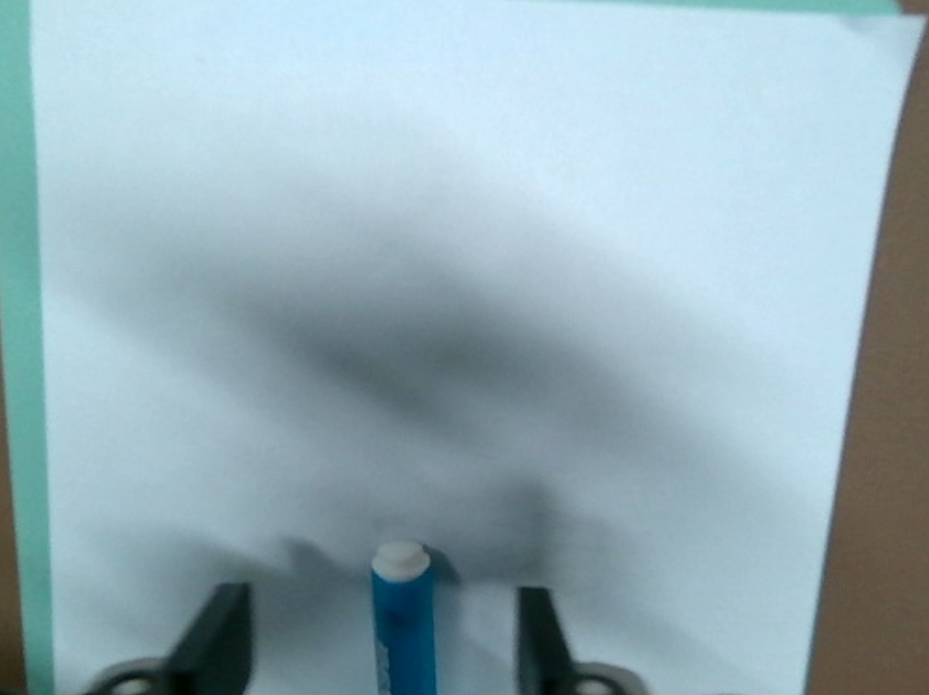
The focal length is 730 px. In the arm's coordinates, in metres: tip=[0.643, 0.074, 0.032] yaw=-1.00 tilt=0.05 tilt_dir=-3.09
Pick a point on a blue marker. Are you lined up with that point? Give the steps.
Blue marker: at (404, 630)
Where the gripper would land: (395, 580)
Offset right in the picture ≈ 0.002 m
Offset up in the picture ≈ -0.014 m
Picture right, in the arm's axes = (cos(yaw), sin(yaw)) = (cos(-1.00), sin(-1.00)) = (0.540, -0.841)
Picture up, in the arm's axes = (-sin(yaw), cos(yaw)) = (0.841, 0.540)
Move = offset right * picture right + offset up * picture up = 0.002 * (0.540, -0.841) + (-0.014) * (0.841, 0.540) = (-0.011, -0.009) m
Goal = tip + move = (0.643, 0.074) + (-0.011, -0.009) = (0.632, 0.065) m
Distance to move = sqrt((-0.011)^2 + (-0.009)^2) = 0.014 m
Lined up (within 0.02 m)? 0.014 < 0.02, so yes
